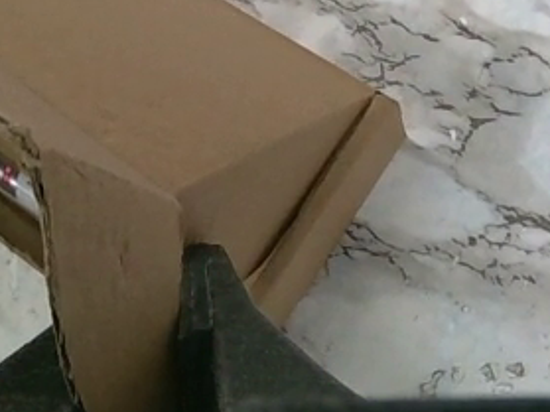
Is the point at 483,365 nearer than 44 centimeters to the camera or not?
yes

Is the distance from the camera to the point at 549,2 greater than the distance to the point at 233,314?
yes

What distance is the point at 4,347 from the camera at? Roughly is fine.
About 26 centimeters.

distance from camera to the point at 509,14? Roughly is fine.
About 24 centimeters.

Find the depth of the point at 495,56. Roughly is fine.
24 centimeters from the camera.

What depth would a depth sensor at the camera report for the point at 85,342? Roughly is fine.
It's roughly 8 centimeters from the lens.

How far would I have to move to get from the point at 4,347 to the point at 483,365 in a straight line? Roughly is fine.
I get 16 centimeters.

